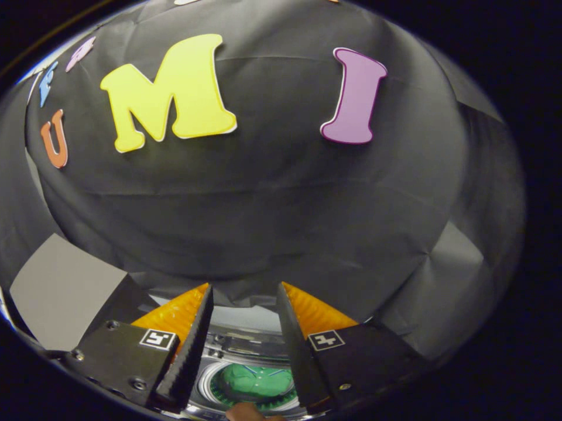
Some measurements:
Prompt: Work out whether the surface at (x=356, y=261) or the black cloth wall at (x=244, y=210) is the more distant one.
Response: the surface at (x=356, y=261)

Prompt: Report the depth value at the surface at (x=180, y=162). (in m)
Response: 0.414 m

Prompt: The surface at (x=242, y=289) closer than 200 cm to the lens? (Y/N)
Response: Y

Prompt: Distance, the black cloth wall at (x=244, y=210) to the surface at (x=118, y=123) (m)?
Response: 0.461 m

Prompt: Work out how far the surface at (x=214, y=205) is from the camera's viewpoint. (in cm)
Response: 52.6 cm

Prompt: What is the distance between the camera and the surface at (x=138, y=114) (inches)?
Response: 11.8 in

